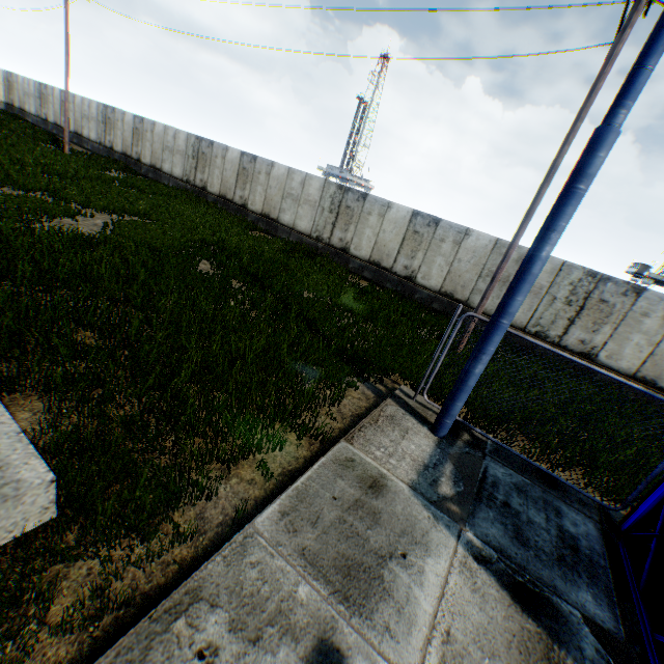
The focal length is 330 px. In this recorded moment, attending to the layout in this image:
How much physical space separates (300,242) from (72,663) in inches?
674

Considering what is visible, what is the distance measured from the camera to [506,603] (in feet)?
12.0

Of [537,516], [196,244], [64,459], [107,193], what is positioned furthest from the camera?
[107,193]

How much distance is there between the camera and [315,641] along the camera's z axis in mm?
2814

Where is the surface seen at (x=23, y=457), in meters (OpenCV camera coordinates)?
(-2.72, 1.10, 2.93)

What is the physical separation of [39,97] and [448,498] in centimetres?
4436

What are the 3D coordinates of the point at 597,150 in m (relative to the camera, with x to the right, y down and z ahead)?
(3.36, -2.29, 4.21)

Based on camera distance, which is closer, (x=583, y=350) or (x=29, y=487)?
(x=29, y=487)

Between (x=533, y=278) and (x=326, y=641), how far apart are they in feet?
16.4

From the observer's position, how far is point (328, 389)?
21.6 feet

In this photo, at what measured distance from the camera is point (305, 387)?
19.5ft

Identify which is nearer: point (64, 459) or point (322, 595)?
point (322, 595)

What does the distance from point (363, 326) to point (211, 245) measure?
274 inches

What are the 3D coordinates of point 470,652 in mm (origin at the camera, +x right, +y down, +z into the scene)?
(1296, 2996, 3107)

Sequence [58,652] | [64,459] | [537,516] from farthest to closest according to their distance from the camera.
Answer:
[537,516] → [64,459] → [58,652]

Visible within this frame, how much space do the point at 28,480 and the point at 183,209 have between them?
1586 centimetres

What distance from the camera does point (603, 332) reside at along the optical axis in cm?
1185

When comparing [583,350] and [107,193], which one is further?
[107,193]

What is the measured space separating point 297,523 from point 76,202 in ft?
47.2

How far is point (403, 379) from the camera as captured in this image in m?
7.91

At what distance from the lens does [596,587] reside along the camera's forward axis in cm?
419

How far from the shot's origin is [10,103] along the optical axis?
33.2 metres

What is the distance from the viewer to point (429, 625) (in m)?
3.20
